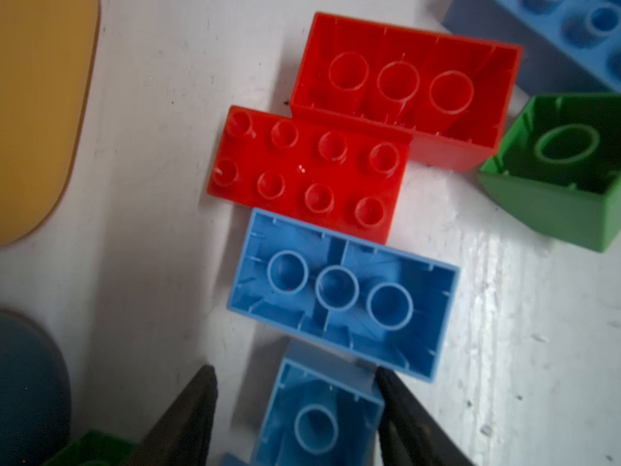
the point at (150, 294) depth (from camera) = 10.8 centimeters
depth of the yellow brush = not in view
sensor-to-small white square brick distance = not in view
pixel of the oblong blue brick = (342, 294)
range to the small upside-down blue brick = 8.6 centimeters
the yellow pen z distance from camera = no yellow pen in view
